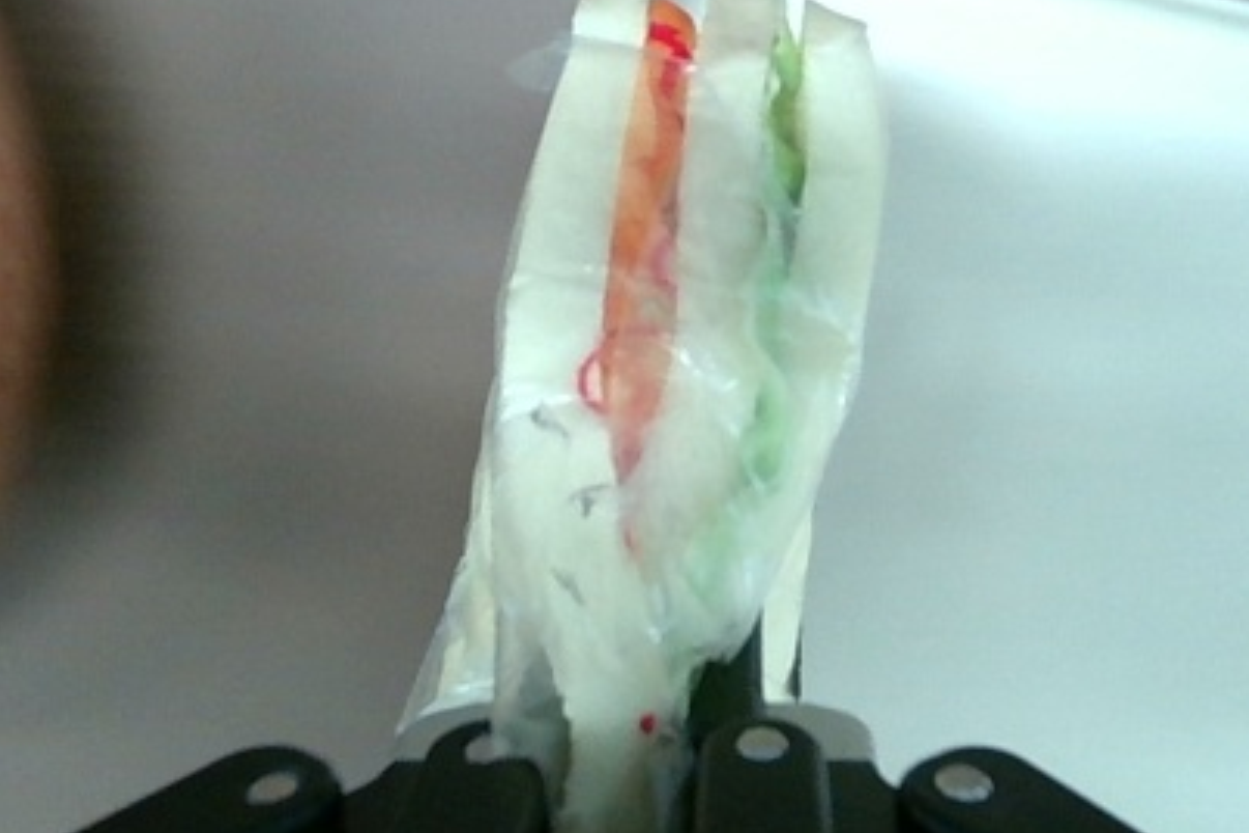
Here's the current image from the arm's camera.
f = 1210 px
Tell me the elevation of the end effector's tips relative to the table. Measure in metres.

0.149 m

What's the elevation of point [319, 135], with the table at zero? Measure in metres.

0.000 m

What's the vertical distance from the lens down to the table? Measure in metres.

0.295 m

